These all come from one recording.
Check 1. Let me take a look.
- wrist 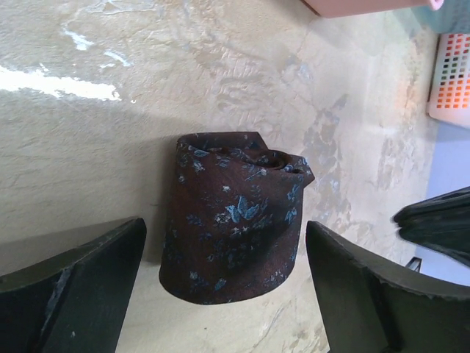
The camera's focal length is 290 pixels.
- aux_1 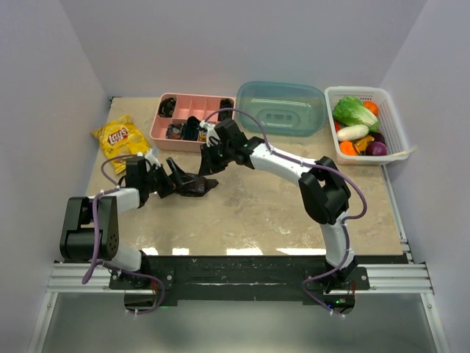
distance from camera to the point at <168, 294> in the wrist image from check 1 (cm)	17
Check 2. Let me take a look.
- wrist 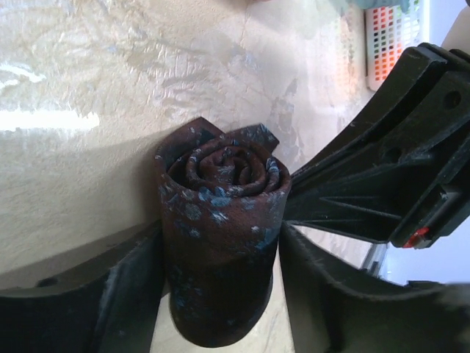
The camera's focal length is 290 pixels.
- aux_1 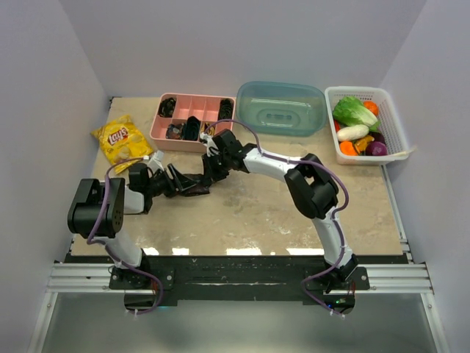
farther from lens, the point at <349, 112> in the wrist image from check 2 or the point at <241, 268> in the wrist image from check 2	point at <349, 112> in the wrist image from check 2
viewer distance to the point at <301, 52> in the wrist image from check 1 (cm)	23
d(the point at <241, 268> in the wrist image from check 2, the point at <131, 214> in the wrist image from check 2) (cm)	6
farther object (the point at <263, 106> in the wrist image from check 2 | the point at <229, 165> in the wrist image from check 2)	point at <263, 106> in the wrist image from check 2
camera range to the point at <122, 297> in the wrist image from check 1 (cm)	12
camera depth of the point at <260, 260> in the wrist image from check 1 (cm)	14
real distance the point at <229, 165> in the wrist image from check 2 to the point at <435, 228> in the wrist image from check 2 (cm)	12
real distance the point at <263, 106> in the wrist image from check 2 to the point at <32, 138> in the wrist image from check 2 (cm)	17
